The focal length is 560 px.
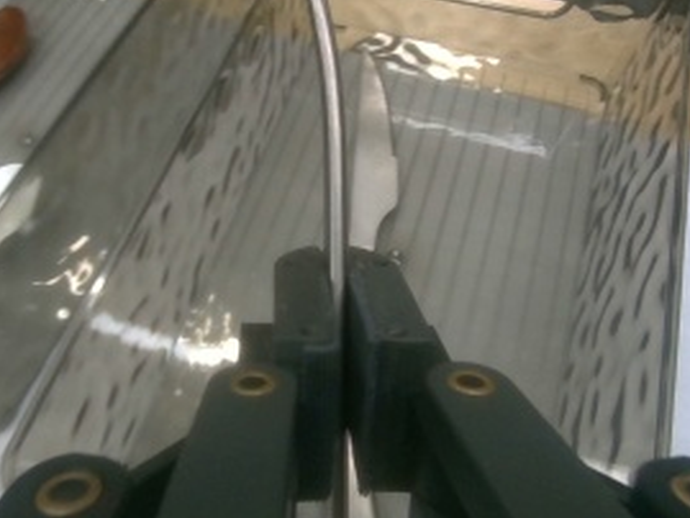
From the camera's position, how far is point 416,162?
26.7cm

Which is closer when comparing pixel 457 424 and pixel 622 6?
pixel 457 424

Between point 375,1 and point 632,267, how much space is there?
0.182 metres

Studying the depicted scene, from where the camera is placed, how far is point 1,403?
0.200 m

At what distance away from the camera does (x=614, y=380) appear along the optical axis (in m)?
0.180

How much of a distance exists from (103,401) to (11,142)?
16.7 cm

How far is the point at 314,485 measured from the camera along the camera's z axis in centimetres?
7.8

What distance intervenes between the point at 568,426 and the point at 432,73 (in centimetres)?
17.9

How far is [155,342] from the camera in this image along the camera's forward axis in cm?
20.3

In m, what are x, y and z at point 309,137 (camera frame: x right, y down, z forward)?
(-0.018, -0.059, 0.271)

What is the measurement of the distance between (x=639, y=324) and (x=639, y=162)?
2.77 inches

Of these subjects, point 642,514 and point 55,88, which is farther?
point 55,88

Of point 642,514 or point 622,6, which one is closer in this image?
point 642,514

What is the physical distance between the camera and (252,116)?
23.8 centimetres

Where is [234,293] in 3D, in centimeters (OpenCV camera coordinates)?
(-4.8, 1.5, 23.6)

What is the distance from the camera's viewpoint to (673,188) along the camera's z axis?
0.179 meters

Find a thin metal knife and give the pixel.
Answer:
[329,126]

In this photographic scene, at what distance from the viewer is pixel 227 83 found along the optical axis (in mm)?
203
